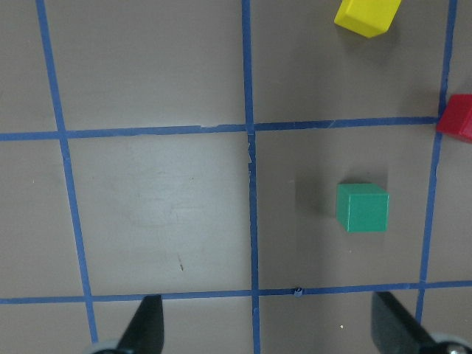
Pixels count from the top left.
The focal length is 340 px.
Distance from the end of the fingers to the red block, please. Give it in meters.
=> 0.348 m
